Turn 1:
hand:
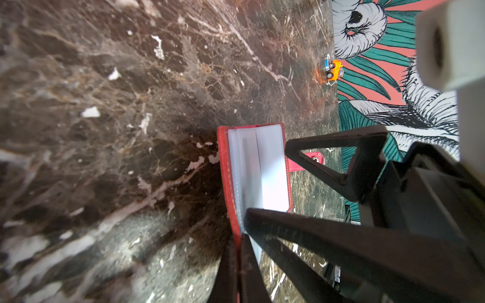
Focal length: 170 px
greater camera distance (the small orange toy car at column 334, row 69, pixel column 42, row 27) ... the small orange toy car at column 334, row 69
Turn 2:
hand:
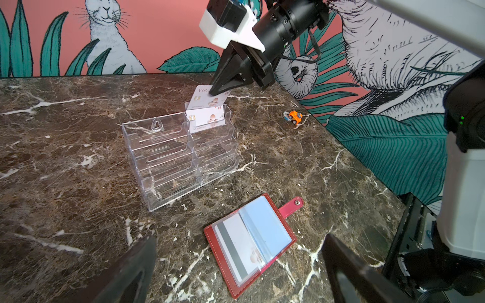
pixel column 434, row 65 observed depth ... 47.4 cm
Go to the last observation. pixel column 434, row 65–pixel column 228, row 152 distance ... 61.8 cm
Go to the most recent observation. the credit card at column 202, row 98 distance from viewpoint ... 30.6 cm
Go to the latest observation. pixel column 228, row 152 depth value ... 42.5 cm
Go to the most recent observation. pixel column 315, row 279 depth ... 31.0 cm
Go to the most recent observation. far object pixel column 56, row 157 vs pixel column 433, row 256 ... pixel column 433, row 256
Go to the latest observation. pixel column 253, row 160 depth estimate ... 43.8 cm
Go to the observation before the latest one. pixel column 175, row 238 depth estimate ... 10.4 cm
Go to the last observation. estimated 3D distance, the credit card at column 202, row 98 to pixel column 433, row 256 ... 54.4 cm
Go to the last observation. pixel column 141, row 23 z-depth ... 44.4 cm
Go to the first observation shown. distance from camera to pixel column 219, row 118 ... 13.6 cm
